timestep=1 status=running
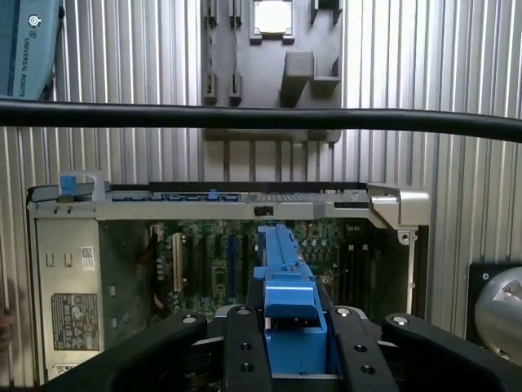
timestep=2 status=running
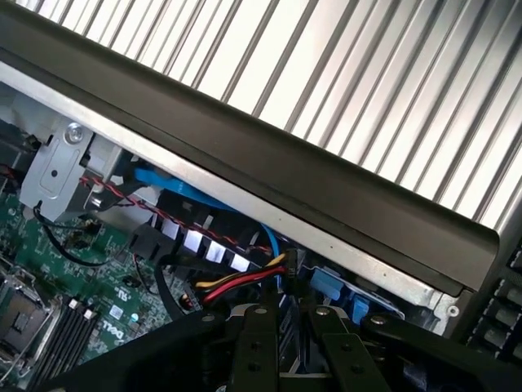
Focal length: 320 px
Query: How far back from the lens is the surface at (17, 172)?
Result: 348 mm
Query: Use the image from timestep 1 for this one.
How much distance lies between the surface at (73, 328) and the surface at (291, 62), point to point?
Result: 368 mm
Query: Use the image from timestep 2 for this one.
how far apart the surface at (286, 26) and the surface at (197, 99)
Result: 228 mm
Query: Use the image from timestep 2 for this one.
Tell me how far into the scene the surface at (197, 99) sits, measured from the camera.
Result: 177 mm
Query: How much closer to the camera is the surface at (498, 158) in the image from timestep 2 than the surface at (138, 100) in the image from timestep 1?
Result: 174 mm
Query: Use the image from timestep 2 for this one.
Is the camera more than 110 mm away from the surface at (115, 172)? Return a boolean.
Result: true
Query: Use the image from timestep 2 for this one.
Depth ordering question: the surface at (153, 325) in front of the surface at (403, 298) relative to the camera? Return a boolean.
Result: false
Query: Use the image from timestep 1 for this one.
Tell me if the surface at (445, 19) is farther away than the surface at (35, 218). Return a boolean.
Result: true
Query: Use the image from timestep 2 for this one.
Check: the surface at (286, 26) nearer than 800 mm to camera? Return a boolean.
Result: true
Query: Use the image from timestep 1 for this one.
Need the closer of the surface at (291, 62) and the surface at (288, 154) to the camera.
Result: the surface at (291, 62)
